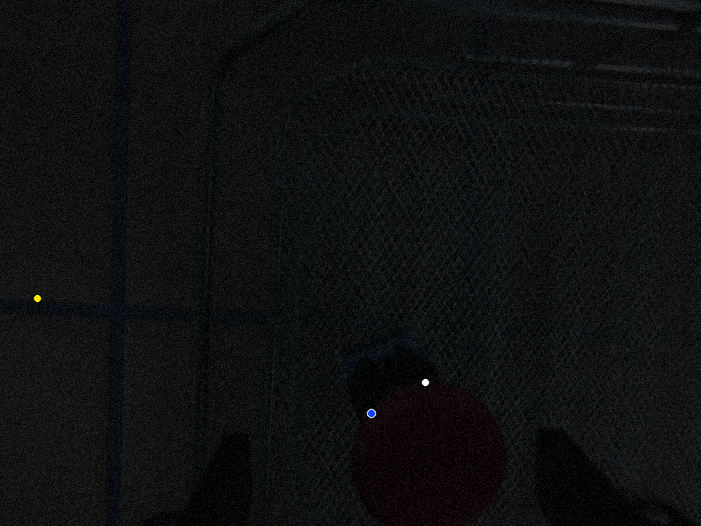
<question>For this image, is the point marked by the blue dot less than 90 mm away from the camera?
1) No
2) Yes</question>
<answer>1</answer>
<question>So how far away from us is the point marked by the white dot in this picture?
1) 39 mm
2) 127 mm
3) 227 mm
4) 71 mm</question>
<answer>2</answer>
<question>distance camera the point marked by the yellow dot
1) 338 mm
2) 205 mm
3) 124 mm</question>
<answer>1</answer>
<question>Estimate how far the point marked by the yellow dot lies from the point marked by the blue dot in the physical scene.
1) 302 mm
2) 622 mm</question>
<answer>1</answer>
